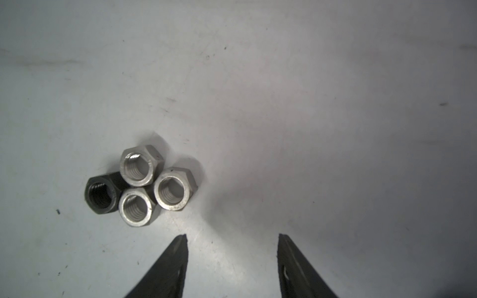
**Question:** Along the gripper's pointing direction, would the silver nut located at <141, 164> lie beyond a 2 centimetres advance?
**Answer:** yes

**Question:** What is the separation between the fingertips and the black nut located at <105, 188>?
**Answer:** 9.1 centimetres

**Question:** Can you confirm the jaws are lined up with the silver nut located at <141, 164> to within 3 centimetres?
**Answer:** no

